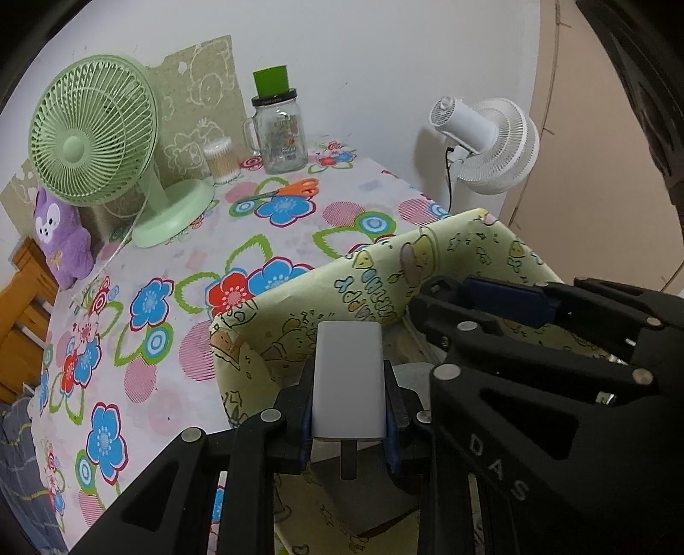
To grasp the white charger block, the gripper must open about 1 inch.
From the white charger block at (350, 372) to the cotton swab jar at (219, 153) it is 17 inches.
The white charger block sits 4 inches from the camera.
